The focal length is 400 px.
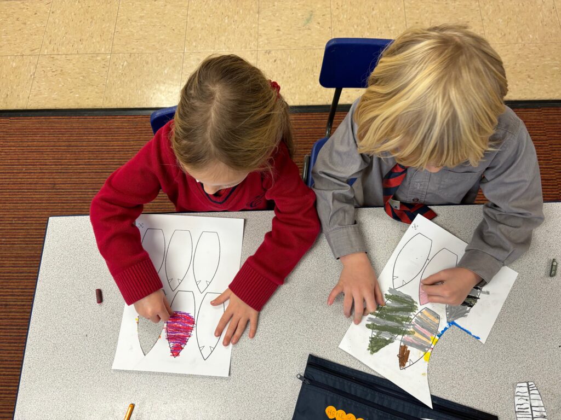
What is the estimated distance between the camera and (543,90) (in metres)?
1.70

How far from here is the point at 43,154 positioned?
5.48 feet

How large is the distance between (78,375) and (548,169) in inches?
68.4

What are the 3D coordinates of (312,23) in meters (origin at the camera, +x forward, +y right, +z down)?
(1.86, 0.15, -0.88)

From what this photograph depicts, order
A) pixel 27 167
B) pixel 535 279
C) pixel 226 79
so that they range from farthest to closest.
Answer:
pixel 27 167, pixel 535 279, pixel 226 79

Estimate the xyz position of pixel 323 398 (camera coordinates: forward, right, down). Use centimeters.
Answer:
(71, 8, 34)

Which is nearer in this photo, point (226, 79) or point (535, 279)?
point (226, 79)

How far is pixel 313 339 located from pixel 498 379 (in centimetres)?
34

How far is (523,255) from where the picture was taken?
0.81m

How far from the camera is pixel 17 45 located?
1868 millimetres

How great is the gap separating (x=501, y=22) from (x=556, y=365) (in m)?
1.68

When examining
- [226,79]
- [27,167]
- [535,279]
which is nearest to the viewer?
[226,79]

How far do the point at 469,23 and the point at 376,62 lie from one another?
1.24 m

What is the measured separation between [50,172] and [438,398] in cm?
162

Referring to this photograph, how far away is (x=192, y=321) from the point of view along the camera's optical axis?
0.77 metres

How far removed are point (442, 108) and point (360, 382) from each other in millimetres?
493

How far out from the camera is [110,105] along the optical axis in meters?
1.75

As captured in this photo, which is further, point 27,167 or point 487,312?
point 27,167

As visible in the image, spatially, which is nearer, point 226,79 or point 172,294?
point 226,79

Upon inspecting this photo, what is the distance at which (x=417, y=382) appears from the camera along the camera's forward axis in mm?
713

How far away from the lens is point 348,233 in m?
0.80

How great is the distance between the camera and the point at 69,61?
183cm

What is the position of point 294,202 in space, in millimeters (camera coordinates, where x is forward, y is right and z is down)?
(838, 30, -16)
